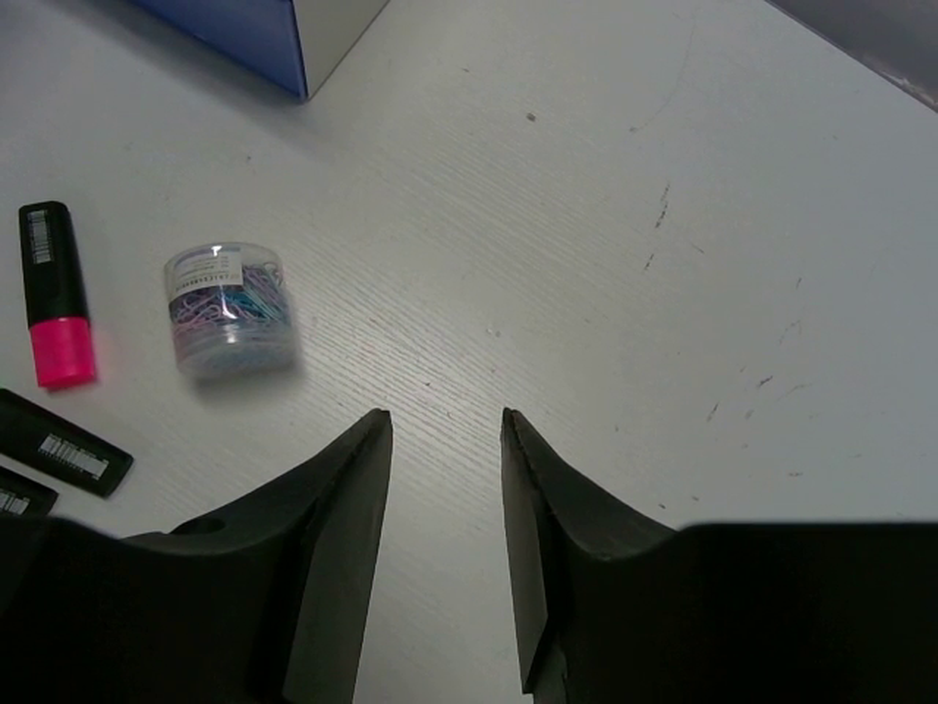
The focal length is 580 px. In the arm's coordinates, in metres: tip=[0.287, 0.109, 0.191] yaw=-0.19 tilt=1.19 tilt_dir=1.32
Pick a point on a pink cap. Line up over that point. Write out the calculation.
Pink cap: at (63, 352)
Spot straight below the gripper: (409, 483)
Offset right in the picture ≈ -0.181 m
Offset up in the picture ≈ 0.059 m
Picture right, in the arm's axes = (cos(yaw), sin(yaw)) = (cos(-0.19), sin(-0.19)) = (0.982, -0.189)
Picture up, in the arm's axes = (-sin(yaw), cos(yaw)) = (0.189, 0.982)
Move = offset right × picture right + offset up × picture up = -0.181 × (0.982, -0.189) + 0.059 × (0.189, 0.982) = (-0.167, 0.092) m
New position = tip + move = (0.287, 0.109) + (-0.167, 0.092) = (0.120, 0.201) m
Distance to move = √((-0.167)² + 0.092²) = 0.191 m
Lined up before the move (within 0.02 m)? 0.191 ≥ 0.02, so no
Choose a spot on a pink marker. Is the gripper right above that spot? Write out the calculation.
Pink marker: at (56, 307)
Spot straight below the gripper: (409, 483)
Offset right in the picture ≈ -0.190 m
Offset up in the picture ≈ 0.084 m
Picture right, in the arm's axes = (cos(yaw), sin(yaw)) = (cos(-0.19), sin(-0.19)) = (0.982, -0.189)
Picture up, in the arm's axes = (-sin(yaw), cos(yaw)) = (0.189, 0.982)
Move = offset right × picture right + offset up × picture up = -0.190 × (0.982, -0.189) + 0.084 × (0.189, 0.982) = (-0.171, 0.118) m
New position = tip + move = (0.287, 0.109) + (-0.171, 0.118) = (0.116, 0.227) m
Distance to move = √((-0.171)² + 0.118²) = 0.208 m
Lined up (within 0.02 m)? 0.208 ≥ 0.02, so no
